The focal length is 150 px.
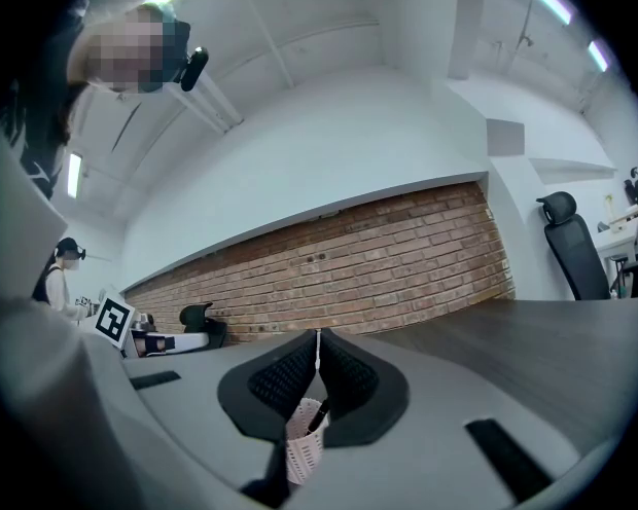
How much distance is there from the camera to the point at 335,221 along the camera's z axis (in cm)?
89.3

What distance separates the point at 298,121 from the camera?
100.6 centimetres

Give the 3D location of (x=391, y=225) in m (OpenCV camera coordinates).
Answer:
(0.397, -0.161, 0.794)

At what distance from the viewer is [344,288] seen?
801 mm

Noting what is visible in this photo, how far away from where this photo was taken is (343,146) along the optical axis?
830 millimetres

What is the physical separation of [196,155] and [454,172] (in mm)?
2577

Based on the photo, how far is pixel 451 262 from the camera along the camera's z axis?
0.662 m

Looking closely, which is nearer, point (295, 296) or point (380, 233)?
point (380, 233)

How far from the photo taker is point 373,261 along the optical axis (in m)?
0.786

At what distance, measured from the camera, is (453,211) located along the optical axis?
0.701 m

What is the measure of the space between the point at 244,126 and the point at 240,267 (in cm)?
145.1

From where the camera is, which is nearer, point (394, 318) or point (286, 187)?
point (394, 318)

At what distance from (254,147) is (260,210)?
2.186 ft

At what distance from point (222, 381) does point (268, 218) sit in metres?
0.911

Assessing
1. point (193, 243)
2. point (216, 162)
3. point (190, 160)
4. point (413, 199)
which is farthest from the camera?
point (190, 160)

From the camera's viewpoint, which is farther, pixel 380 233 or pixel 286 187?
pixel 286 187

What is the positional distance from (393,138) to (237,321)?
61.21 inches

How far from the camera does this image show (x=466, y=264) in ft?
2.074

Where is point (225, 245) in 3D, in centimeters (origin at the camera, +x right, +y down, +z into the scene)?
(-66.7, -6.9, 101.9)

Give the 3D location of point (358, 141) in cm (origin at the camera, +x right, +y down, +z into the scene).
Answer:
(24.0, -69.8, 80.9)

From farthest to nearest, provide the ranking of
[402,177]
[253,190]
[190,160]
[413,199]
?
1. [190,160]
2. [253,190]
3. [413,199]
4. [402,177]

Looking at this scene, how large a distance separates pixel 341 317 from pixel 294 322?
0.268 m

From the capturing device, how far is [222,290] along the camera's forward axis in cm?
104.5
